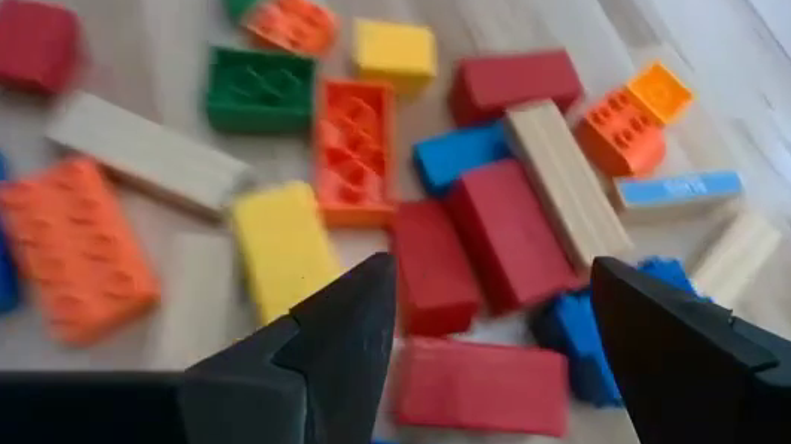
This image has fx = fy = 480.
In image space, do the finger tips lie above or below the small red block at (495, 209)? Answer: Below
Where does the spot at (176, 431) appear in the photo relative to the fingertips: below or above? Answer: Below
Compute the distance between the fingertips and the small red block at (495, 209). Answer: Approx. 3.7 inches
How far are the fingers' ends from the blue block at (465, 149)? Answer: Approx. 5.0 inches
